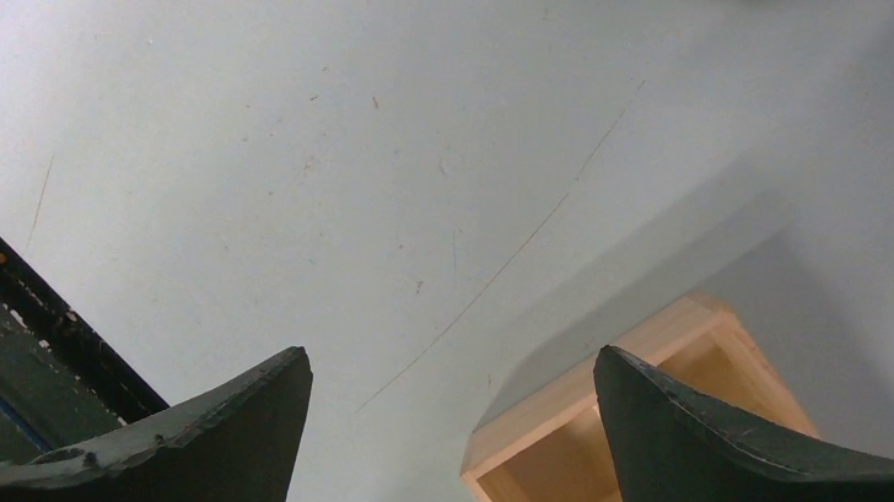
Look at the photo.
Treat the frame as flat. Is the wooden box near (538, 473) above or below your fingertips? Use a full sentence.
In the frame, the wooden box near (538, 473) is below the fingertips.
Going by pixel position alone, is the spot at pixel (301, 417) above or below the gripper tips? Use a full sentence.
The spot at pixel (301, 417) appears below the gripper tips in the image.
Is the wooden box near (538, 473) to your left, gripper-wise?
no
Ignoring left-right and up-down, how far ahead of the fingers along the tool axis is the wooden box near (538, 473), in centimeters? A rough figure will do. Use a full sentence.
The along-axis distance from the fingertips to the wooden box near (538, 473) works out to 4 cm.
